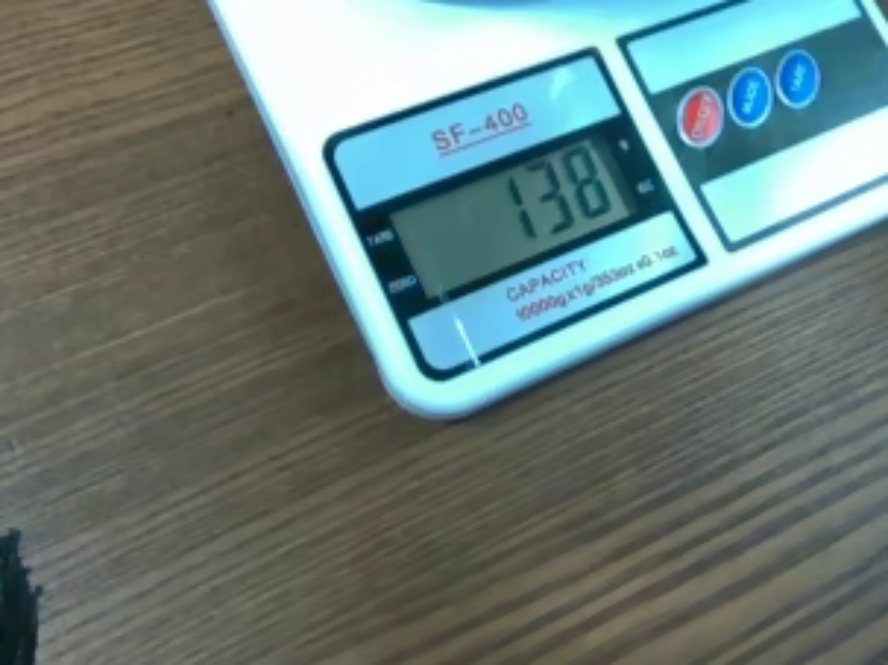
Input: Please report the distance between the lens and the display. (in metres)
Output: Roughly 0.201 m from the viewpoint.
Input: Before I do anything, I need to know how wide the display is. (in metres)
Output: Roughly 0.019 m.
